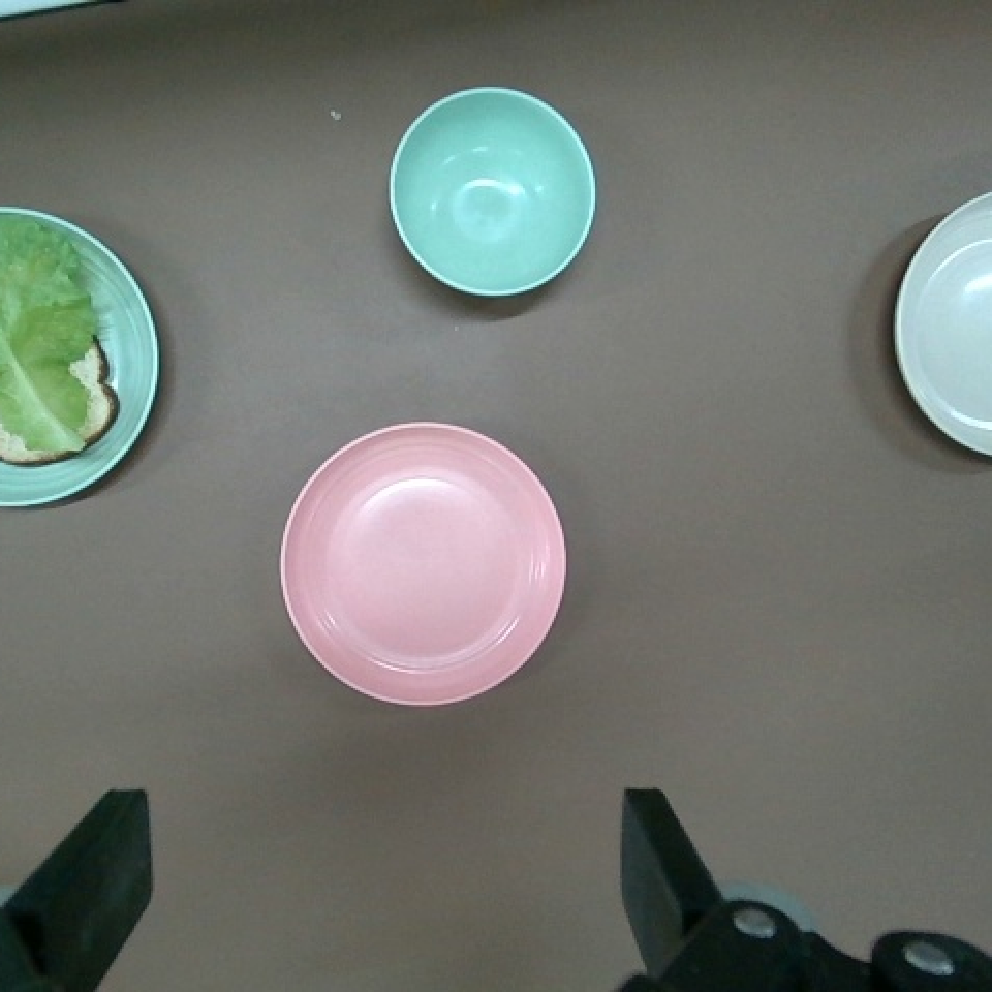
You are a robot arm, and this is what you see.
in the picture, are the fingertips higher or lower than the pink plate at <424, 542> lower
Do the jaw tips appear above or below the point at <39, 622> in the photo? below
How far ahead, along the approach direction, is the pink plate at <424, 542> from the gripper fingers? around 0.409 metres
